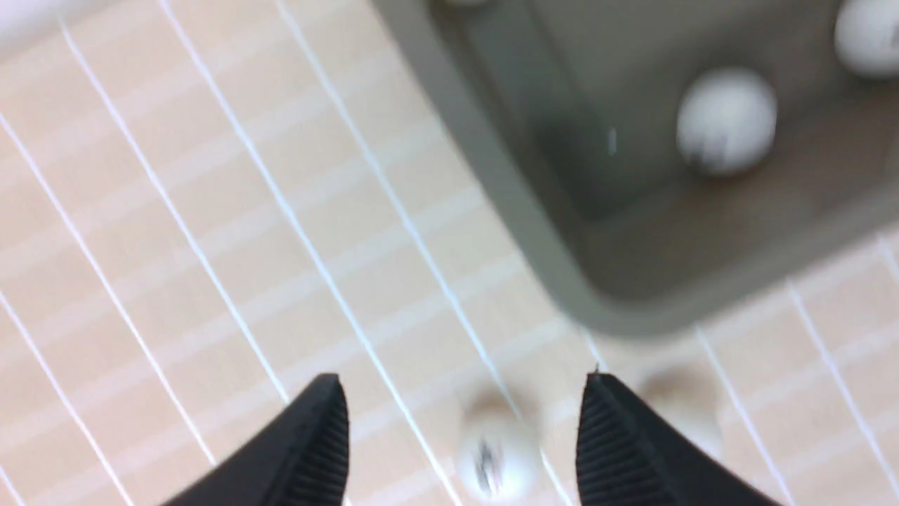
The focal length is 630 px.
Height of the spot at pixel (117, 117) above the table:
0mm
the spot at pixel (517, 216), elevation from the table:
96mm
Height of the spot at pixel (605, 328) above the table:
92mm
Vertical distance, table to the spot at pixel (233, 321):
0mm
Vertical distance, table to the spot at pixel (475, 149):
96mm
